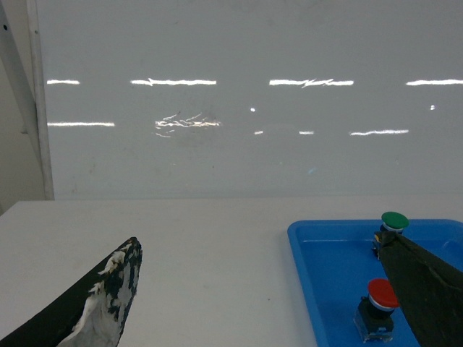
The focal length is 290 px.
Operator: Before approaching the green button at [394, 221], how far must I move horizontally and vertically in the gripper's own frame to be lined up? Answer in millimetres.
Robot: right: 229, down: 204
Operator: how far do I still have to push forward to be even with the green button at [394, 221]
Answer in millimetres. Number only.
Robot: 271
